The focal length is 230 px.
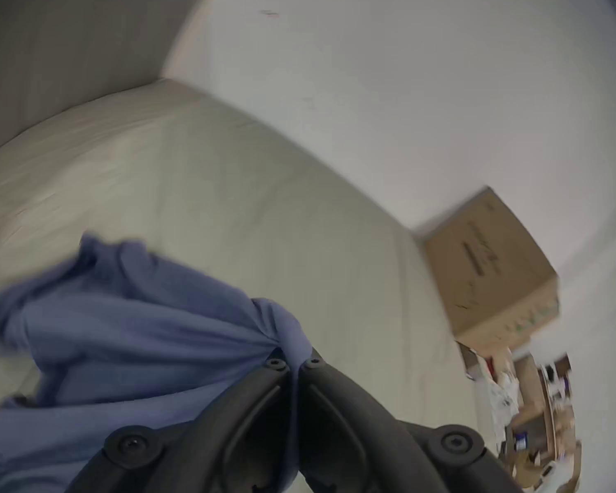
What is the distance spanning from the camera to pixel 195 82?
0.71 meters

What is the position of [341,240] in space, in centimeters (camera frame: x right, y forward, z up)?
(9.2, 63.7, 1.6)

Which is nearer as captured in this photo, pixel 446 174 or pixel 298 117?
pixel 298 117

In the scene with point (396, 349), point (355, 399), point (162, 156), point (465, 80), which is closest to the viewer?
point (355, 399)

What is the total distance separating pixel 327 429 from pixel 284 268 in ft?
1.24

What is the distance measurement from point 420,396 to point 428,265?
0.74m

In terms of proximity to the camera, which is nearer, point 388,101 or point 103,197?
point 103,197

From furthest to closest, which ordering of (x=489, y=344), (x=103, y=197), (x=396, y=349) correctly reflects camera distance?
(x=489, y=344), (x=396, y=349), (x=103, y=197)

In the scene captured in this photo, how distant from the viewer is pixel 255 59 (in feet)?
2.19

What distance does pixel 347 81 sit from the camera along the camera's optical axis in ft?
2.37

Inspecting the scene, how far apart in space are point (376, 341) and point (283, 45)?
96.6cm

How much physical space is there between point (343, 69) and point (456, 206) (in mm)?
841

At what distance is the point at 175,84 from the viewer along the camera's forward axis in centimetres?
65.8

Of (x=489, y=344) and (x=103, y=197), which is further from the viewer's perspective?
(x=489, y=344)

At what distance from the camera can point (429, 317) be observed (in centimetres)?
72.8

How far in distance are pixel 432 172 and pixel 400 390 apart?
905 mm

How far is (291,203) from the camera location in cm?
59.5

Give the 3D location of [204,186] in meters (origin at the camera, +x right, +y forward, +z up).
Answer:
(-0.207, 0.433, 0.123)

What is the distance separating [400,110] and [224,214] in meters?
0.79

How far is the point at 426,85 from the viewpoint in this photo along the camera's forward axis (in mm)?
693

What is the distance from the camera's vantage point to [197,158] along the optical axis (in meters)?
0.47

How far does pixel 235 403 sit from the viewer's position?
0.06 meters

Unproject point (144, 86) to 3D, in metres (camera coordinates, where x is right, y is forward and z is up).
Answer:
(-0.534, 0.535, 0.546)
